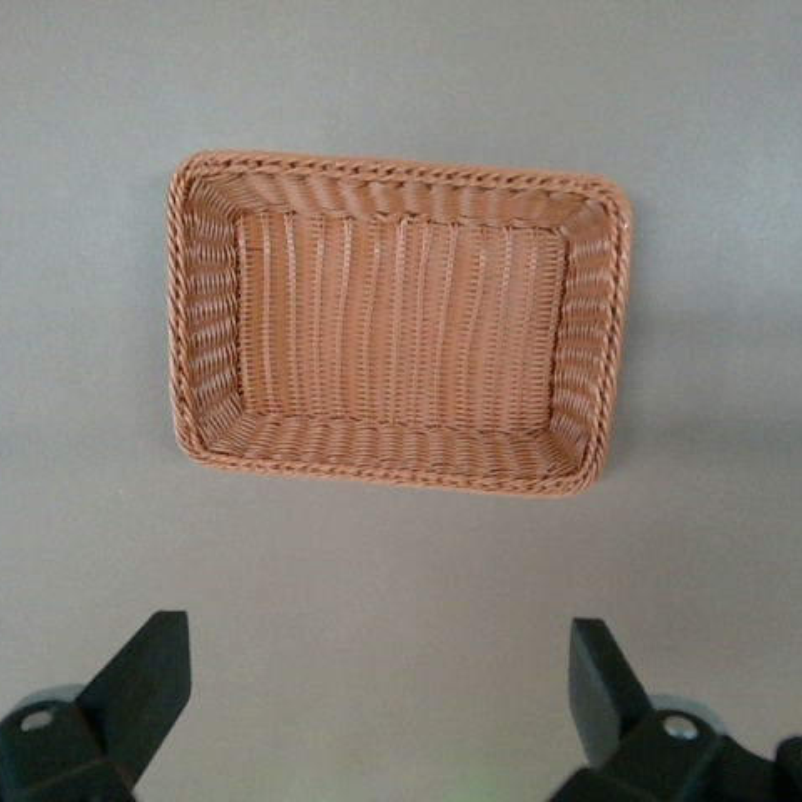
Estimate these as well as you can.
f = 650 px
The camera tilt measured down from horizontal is 77°.
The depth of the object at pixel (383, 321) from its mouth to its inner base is 0.060 meters.
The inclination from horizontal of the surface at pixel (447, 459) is 69°.
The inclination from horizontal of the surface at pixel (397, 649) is 0°.
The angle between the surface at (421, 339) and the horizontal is 0°.
